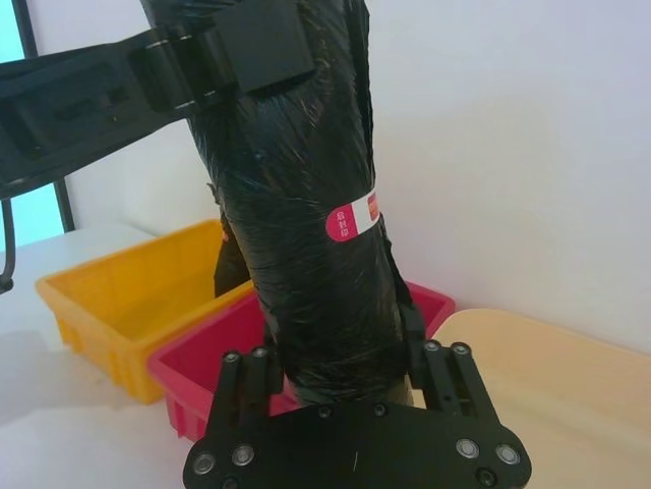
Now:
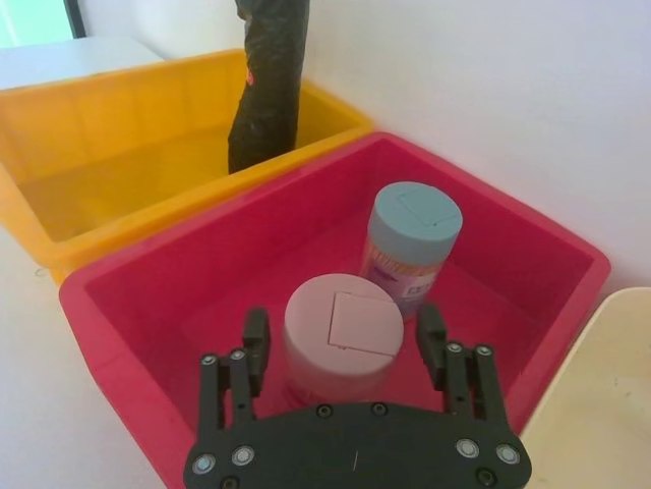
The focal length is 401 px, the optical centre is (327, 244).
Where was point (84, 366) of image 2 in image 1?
[145, 429]
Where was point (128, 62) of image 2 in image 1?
[122, 240]
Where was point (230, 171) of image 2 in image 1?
[217, 296]
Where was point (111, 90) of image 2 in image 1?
[131, 258]
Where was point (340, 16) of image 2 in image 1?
hidden
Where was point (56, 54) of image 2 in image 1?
[67, 243]
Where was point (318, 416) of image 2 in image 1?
on the gripper
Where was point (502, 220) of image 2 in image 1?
hidden
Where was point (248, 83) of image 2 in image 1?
[224, 240]
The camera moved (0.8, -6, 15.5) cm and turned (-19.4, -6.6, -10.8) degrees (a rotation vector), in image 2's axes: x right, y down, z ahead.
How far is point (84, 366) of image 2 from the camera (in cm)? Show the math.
Match in image 1: (145, 429)
Lens distortion: small
With the camera's turn undone = (145, 429) rotated by (19.4, 6.6, 10.8) degrees = (194, 250)
Disparity in y = 250 − 366 = -116 px
Pixels from centre = 250 − 244 = 6 px
Depth = (focal length × move down − pixels from centre × move ahead) / disparity = (401 × (-6) − 6 × 15.5) / (-116) = (-2406 − 93) / (-116) = -2499 / (-116) = 21.5 cm
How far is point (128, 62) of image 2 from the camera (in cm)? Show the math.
Match in image 1: (122, 240)
Lens distortion: small
With the camera's turn undone = (122, 240) rotated by (19.4, 6.6, 10.8) degrees = (181, 66)
Disparity in x = 181 − 128 = 53 px
Pixels from centre = 181 − 327 = -146 px
Depth = (focal length × move right − pixels from centre × move ahead) / disparity = (401 × 0.8 − (-146) × 15.5) / 53 = (320.8 − (-2263)) / 53 = 2583.8 / 53 = 48.8 cm
